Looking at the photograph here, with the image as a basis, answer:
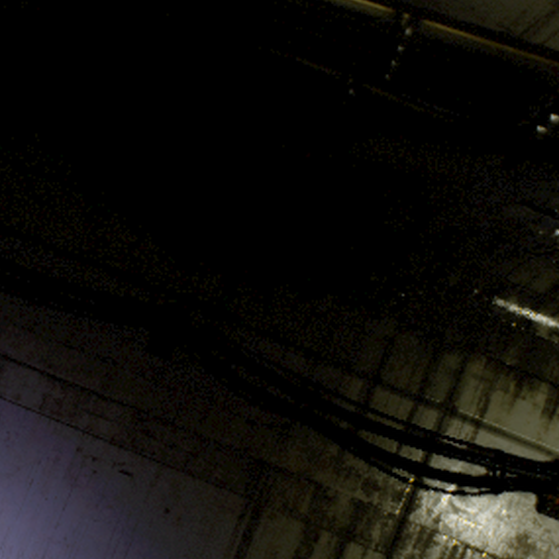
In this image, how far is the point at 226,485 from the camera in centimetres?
435

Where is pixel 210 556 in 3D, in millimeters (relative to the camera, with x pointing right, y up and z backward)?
(-504, -1969, -4293)

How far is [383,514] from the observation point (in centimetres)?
452

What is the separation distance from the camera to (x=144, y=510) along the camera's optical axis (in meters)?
4.25

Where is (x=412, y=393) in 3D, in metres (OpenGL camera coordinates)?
(0.91, -0.84, -4.62)

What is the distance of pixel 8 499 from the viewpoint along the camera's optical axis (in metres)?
4.10

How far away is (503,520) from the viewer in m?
4.65

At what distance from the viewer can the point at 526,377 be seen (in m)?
4.77

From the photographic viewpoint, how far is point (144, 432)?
429 cm

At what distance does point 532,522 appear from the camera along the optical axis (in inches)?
184

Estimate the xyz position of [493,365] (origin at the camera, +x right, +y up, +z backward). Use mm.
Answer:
(1480, -645, -4735)

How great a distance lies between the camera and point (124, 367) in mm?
4306
